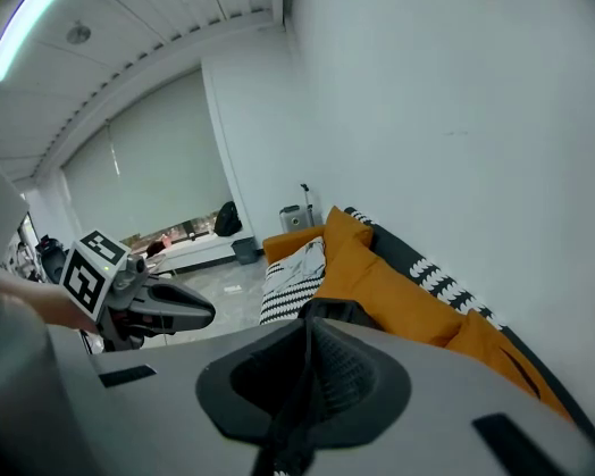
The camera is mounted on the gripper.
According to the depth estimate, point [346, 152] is 1.0 m from the camera.
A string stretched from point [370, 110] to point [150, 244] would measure 3.4 m.
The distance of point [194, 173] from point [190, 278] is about 1.5 m.
